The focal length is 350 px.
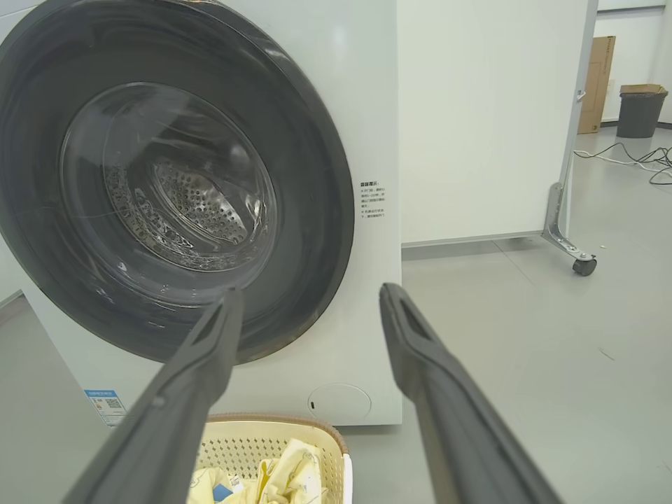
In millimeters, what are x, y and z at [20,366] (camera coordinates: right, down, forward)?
(-877, 320, 890)

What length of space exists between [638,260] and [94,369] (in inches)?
56.62

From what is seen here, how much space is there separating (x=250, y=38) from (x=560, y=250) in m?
1.217

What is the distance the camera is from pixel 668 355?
0.747 m

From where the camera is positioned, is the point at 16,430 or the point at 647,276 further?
the point at 647,276

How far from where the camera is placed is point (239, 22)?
0.326m

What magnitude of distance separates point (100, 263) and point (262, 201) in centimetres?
26.4

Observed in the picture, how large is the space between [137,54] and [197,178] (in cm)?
16.1

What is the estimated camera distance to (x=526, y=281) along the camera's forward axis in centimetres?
105.5

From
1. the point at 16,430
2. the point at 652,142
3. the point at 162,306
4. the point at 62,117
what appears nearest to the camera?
the point at 62,117

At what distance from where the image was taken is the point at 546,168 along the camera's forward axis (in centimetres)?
109.1

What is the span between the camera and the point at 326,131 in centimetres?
37.2

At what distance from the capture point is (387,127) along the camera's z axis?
1.301 ft

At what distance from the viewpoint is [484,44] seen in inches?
36.61

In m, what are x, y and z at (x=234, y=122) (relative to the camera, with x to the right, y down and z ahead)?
(-0.115, -0.146, 0.387)

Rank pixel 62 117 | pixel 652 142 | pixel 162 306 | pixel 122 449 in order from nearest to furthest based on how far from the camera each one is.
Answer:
pixel 122 449
pixel 62 117
pixel 162 306
pixel 652 142

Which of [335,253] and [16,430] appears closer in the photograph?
[335,253]

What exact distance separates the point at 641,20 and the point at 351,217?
11.974 ft

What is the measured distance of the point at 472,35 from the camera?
91.8 centimetres

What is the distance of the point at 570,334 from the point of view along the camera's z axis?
83.7cm

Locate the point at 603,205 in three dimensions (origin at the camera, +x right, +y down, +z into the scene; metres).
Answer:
(1.113, -0.194, 1.499)

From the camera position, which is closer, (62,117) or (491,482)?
(491,482)

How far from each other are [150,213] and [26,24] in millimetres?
254
